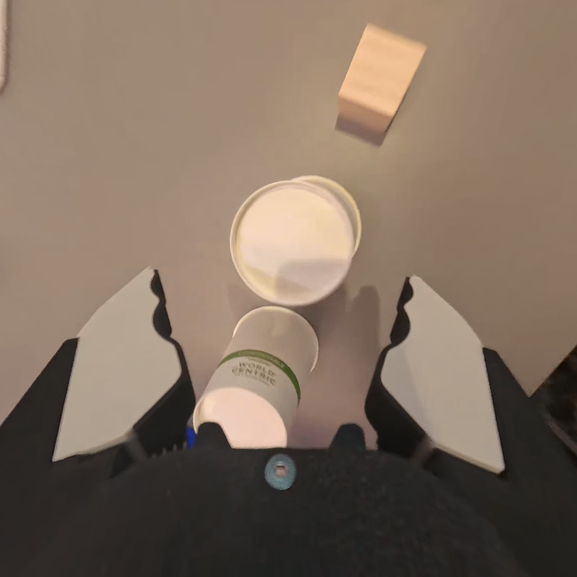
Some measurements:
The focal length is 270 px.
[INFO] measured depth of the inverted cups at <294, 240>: 13.6 cm.
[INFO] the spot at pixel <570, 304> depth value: 22.2 cm.
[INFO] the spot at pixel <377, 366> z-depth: 7.7 cm.
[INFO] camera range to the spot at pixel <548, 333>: 23.0 cm.
